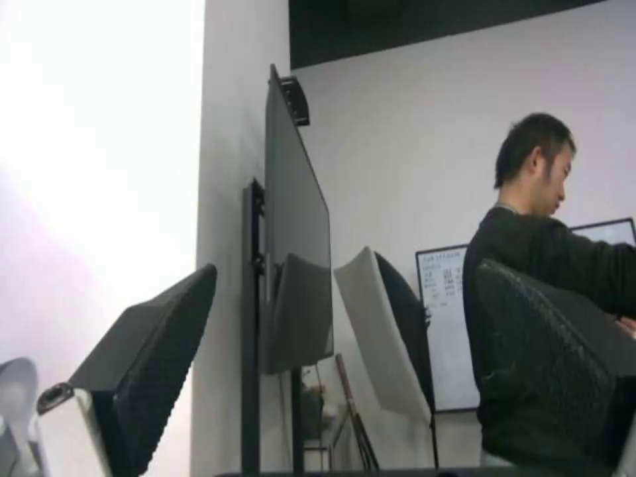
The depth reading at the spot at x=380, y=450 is 2.76 m.
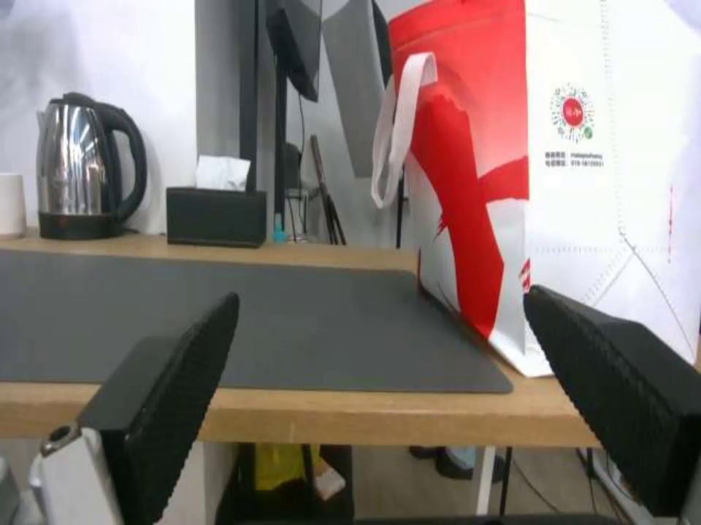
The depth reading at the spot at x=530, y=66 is 0.32 m.
